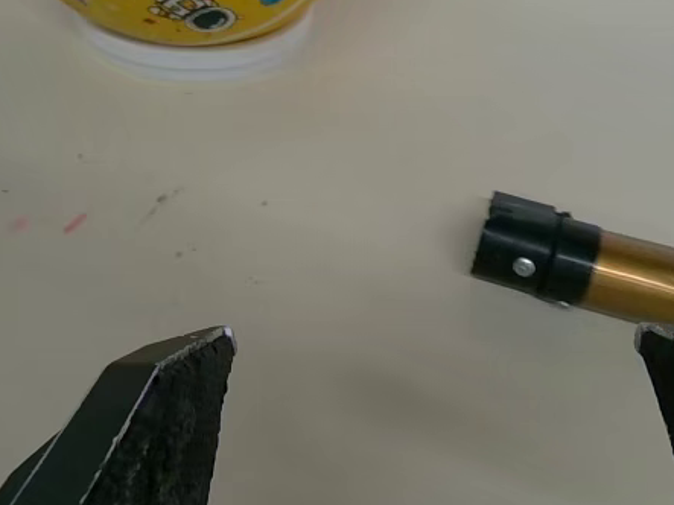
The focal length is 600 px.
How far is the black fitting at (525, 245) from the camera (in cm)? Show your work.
Actual span: about 3.8 cm
Opposite edges: (483, 232), (593, 267)
Span in the image = sqrt((593 - 483)^2 + (267 - 232)^2) = 115 px
Depth = focal length * actual span / span in the image = 600 * 3.8 / 115 = 19.8 cm
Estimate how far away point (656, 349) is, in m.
0.097
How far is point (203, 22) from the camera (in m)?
0.244
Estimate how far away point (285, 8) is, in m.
0.256
